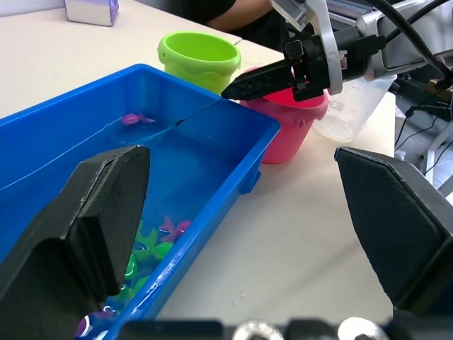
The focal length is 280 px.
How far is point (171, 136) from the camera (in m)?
0.347
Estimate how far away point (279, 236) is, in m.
0.284
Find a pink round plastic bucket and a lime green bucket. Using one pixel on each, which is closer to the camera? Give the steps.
Pink round plastic bucket: pixel (296, 116), depth ≈ 30.9 cm
Lime green bucket: pixel (200, 69), depth ≈ 36.0 cm
Comparison: 30.9 < 36.0
Answer: pink round plastic bucket
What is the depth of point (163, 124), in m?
0.357
